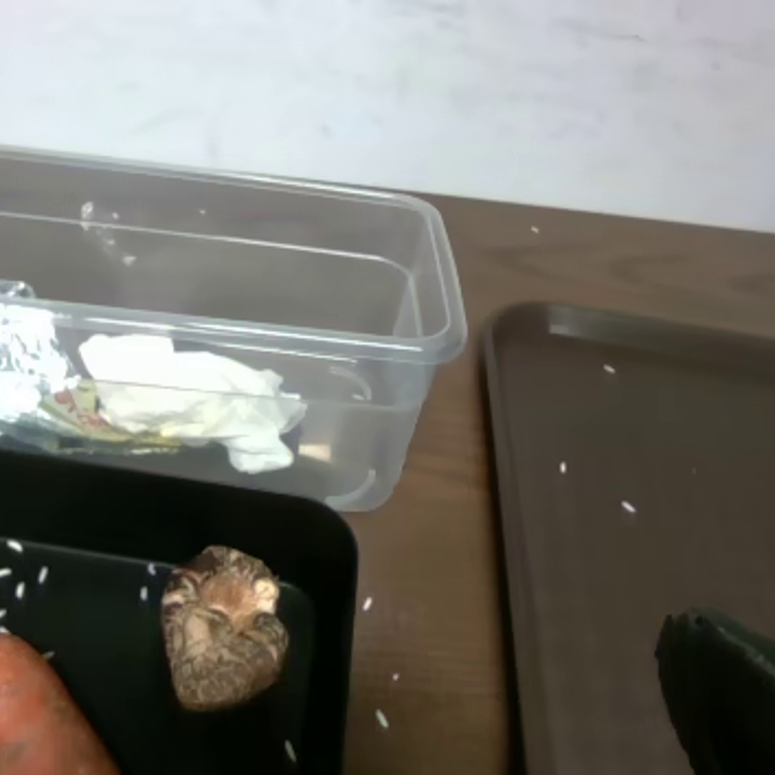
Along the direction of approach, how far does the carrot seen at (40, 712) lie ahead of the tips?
7.3 centimeters

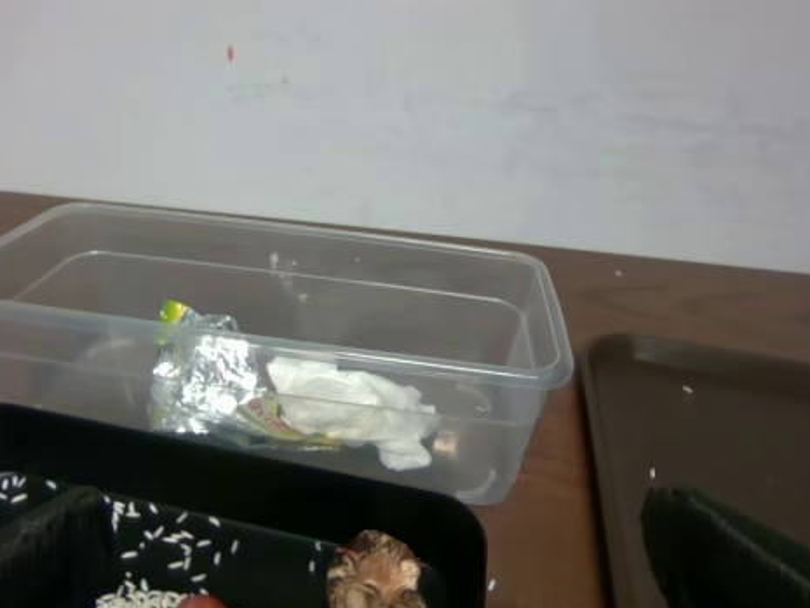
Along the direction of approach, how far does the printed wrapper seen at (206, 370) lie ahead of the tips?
17.0 centimeters

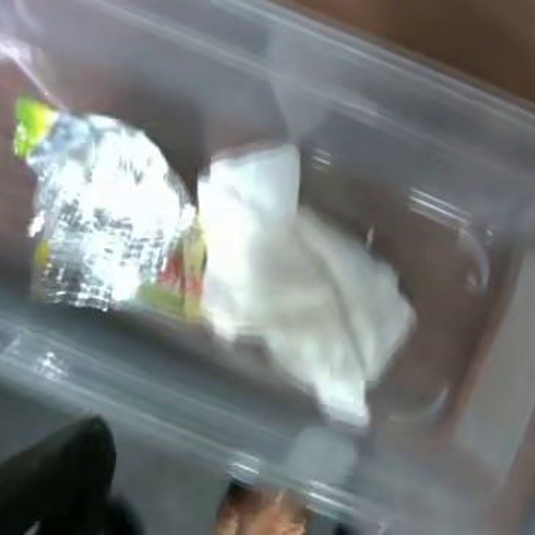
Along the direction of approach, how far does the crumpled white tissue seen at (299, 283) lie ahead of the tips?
12.0 centimeters

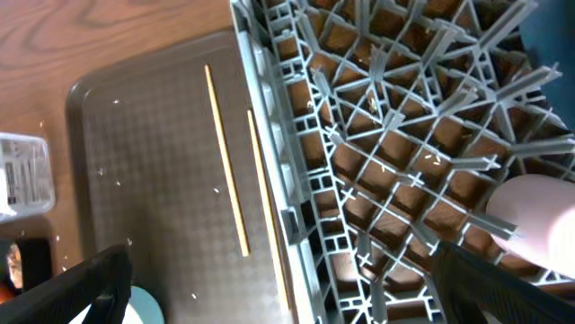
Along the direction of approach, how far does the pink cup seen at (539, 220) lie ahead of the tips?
9.3 centimeters

